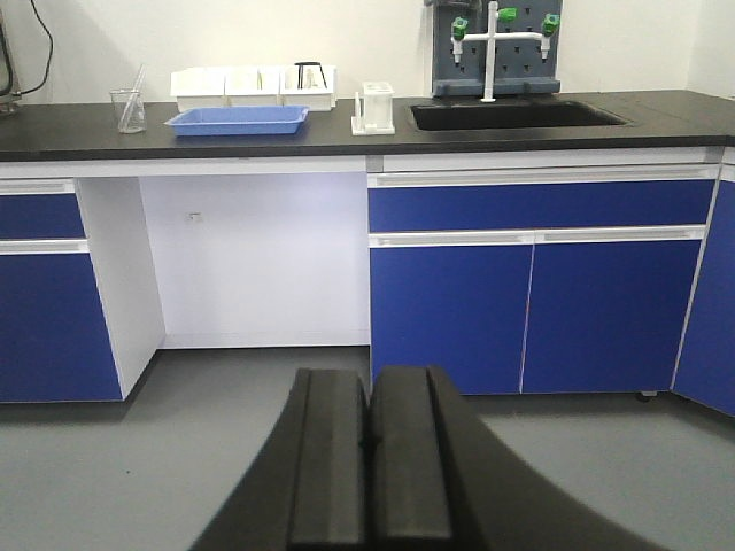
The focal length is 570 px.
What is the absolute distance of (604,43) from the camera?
1.830 meters

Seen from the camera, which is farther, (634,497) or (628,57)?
(628,57)

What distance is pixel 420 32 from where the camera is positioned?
1.824 metres

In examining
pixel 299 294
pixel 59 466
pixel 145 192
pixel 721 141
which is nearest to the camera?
pixel 721 141

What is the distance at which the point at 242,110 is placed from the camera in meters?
1.543

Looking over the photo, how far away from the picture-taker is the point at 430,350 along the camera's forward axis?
1.445m

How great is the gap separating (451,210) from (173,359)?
108.5 centimetres

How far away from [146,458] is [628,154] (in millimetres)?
1362

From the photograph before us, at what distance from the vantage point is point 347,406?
96 mm

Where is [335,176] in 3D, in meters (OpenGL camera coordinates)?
(-0.089, 0.236, -1.634)

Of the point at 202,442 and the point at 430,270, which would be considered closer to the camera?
the point at 430,270

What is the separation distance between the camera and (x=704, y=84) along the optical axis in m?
1.811

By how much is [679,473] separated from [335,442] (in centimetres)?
150.3

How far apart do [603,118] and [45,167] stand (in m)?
1.367

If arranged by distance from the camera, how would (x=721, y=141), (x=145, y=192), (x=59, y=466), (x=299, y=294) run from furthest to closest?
(x=299, y=294) → (x=145, y=192) → (x=59, y=466) → (x=721, y=141)

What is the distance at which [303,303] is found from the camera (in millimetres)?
1795

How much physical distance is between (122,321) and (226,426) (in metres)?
0.400

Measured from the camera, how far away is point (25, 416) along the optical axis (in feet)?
5.209

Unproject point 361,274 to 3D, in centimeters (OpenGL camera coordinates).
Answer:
(-1.7, -5.7, -175.9)

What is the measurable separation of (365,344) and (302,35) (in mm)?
1034

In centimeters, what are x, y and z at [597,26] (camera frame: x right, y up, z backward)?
(74.1, 73.9, -181.3)

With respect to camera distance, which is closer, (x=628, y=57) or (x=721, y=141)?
(x=721, y=141)

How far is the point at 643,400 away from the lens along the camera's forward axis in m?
1.548
